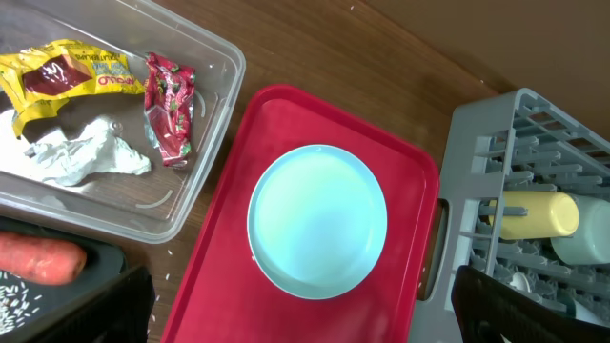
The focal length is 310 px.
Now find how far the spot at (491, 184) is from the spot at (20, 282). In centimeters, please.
52.0
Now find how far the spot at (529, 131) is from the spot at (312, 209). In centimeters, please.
38.2
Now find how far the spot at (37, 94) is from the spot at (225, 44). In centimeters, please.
16.0
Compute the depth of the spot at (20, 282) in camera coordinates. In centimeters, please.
27.9
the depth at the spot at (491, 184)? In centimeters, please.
39.6
